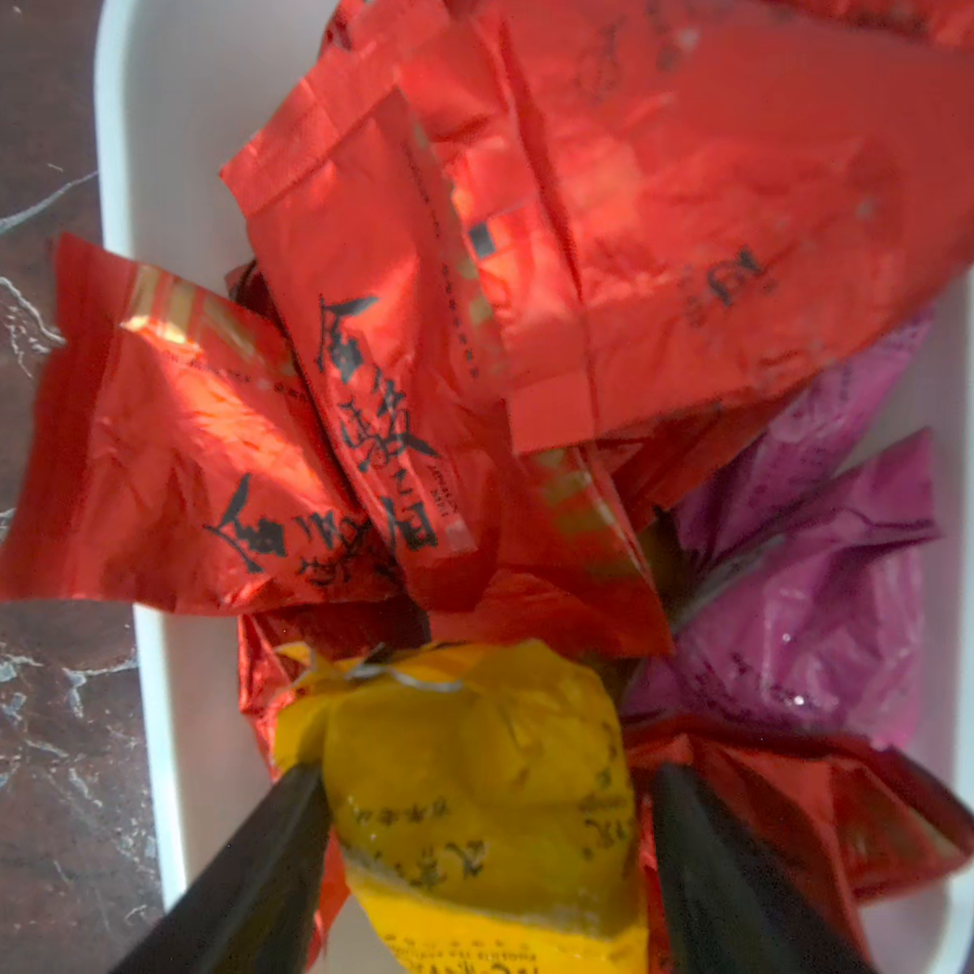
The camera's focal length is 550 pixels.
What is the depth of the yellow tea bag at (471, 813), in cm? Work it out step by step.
True size ≈ 4.6 cm
Endpoints: (333, 822), (636, 804)
Size in pixels = √((636 − 333)² + (822 − 804)²) = 304 px
Depth = focal length × true size ÷ size in pixels = 550 × 4.6 ÷ 304 = 8.3 cm
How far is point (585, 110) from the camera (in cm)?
6.8
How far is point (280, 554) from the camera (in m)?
0.107
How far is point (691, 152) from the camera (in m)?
0.065
